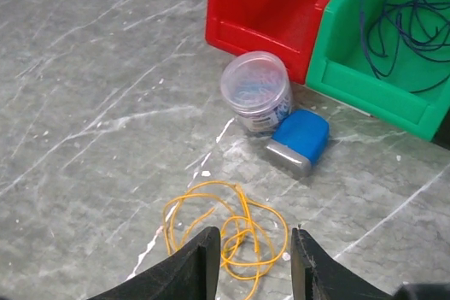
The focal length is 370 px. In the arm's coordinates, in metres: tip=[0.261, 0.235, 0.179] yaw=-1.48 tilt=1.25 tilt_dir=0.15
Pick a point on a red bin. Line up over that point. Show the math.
Red bin: pixel (260, 18)
Where the gripper would land: (302, 288)
Error right in the image: about -0.034 m
Error up in the image: about 0.289 m
Image right, in the arm's axes = (cos(yaw), sin(yaw)) = (cos(-1.48), sin(-1.48)) = (0.091, -0.996)
Image up, in the arm's axes = (-sin(yaw), cos(yaw)) = (0.996, 0.091)
Move = error right * image right + error up * image up = -0.034 * (0.091, -0.996) + 0.289 * (0.996, 0.091) = (0.285, 0.060) m
Target = tip + move = (0.261, 0.235) + (0.285, 0.060) = (0.546, 0.295) m
Distance to move = sqrt(0.285^2 + 0.060^2) = 0.291 m
Lined up already (within 0.02 m)? 0.291 >= 0.02, so no
